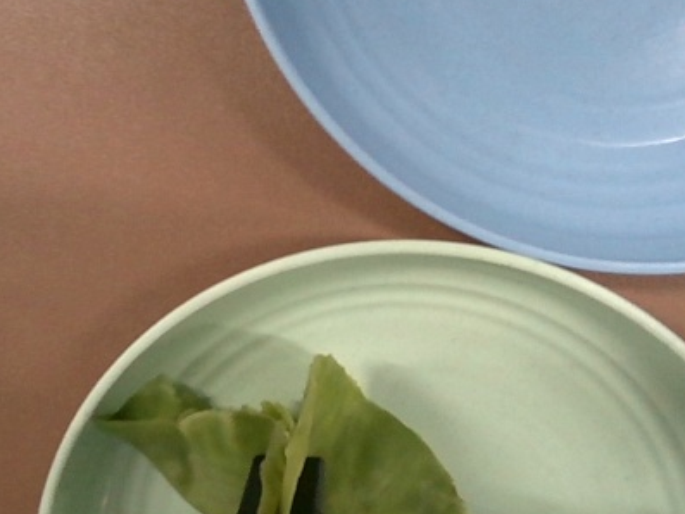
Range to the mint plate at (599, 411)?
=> 17.1cm
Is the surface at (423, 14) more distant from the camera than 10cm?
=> yes
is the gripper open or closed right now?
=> mostly closed, around part of the leaf
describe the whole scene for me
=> two plates, one light blue and one pale green, sit next to each other on a brown surface. a piece of leafy green vegetable is over the green plate, with the dark tips of the gripper on either side of part of it. the part of the blue plate in view is empty.
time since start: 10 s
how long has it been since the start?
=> 10 seconds
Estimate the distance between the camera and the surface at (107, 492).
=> 18.1cm
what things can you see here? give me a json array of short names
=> ["blue plate", "green plate", "leafy green vegetable", "gripper fingers", "brown table"]
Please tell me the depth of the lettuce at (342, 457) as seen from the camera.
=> 16.7cm
